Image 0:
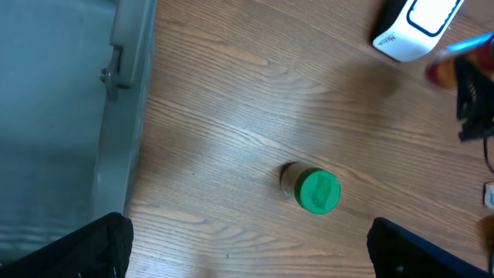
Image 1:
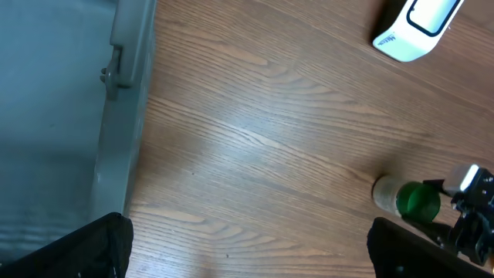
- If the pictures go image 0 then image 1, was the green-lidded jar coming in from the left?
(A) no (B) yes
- B
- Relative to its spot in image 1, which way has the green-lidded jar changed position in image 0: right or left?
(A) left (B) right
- A
